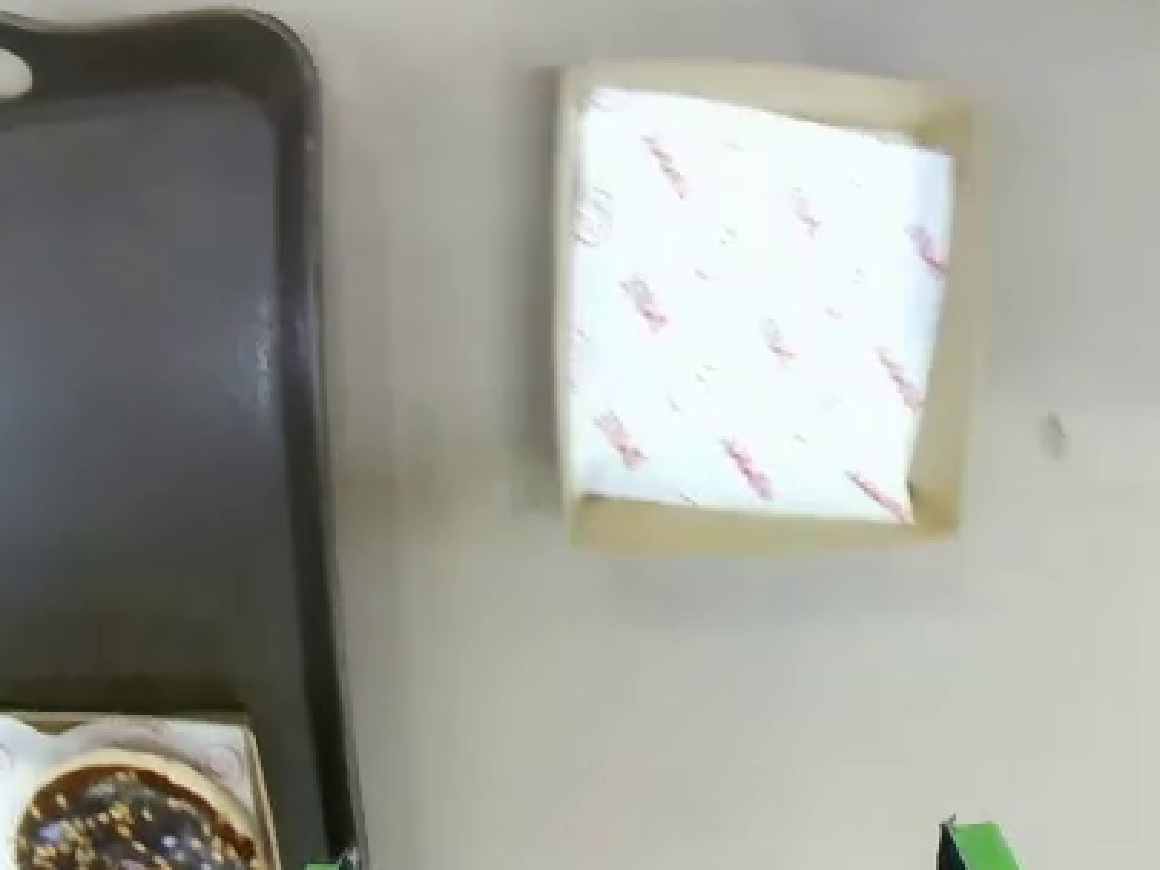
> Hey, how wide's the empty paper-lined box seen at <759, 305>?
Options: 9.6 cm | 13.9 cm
13.9 cm
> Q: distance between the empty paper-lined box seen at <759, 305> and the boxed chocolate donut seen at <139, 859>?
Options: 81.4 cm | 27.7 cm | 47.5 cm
27.7 cm
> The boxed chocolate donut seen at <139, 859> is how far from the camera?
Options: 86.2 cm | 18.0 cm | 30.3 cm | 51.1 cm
30.3 cm
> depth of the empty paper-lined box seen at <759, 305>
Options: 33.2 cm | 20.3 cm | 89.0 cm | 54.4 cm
33.2 cm
